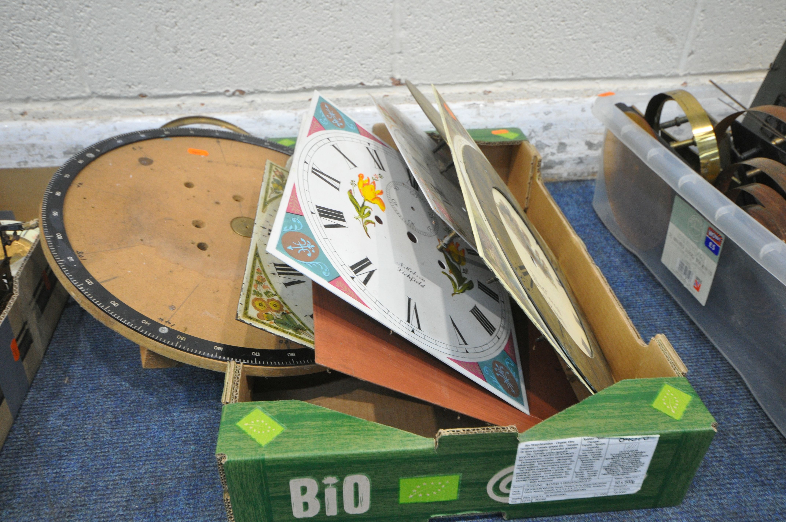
Input: What is the maximum extent of the white product label with barcode at <580, 468>?
Output: 111 mm
Input: how far away is the white product label with barcode at <580, 468> from the clock dial with roman numerals at <391, 251>
Output: 241 mm
Input: Depth reading at the clock dial with roman numerals at <391, 251>?
Output: 717 mm
